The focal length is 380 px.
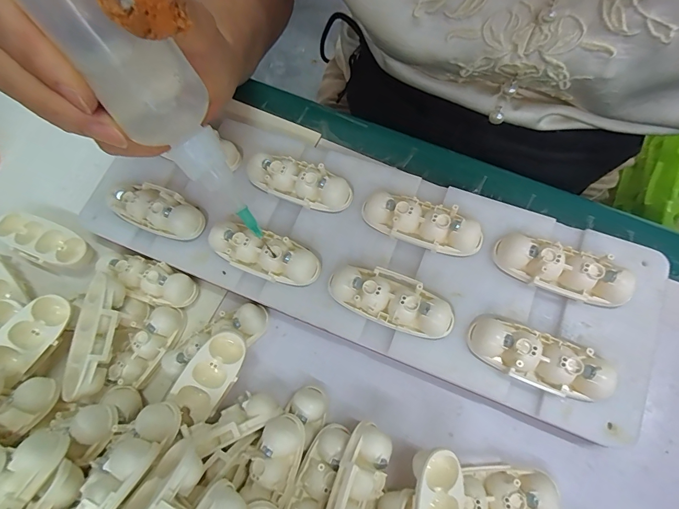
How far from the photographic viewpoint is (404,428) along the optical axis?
0.633 ft

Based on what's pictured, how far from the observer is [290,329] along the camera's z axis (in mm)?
217

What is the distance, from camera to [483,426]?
19.1 cm

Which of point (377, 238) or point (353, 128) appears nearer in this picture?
point (377, 238)

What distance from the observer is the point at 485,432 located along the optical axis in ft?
0.62

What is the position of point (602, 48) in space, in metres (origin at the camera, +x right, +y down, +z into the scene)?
(0.143, -0.112, 0.205)

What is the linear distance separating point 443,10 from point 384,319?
0.18 meters

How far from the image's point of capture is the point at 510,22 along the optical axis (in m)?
0.21

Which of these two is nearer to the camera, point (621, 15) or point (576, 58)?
point (621, 15)

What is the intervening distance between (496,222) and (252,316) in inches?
5.65

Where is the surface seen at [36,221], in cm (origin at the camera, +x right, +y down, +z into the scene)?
(-19.1, -2.1, 23.7)

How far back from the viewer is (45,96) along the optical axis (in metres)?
0.14

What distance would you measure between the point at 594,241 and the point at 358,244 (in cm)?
12.2

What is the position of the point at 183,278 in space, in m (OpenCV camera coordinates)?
(-0.091, 0.014, 0.219)

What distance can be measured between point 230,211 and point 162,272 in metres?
0.05

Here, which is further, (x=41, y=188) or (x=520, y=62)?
(x=41, y=188)

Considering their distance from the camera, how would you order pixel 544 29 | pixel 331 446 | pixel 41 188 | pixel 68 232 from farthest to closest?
1. pixel 41 188
2. pixel 68 232
3. pixel 544 29
4. pixel 331 446

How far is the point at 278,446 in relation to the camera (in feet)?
0.56

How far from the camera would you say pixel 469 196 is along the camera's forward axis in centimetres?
20.9

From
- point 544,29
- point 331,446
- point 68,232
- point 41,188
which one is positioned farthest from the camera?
point 41,188

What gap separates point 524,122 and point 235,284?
21.9 centimetres

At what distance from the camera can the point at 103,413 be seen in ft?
0.60

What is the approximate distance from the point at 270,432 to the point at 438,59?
0.23 m
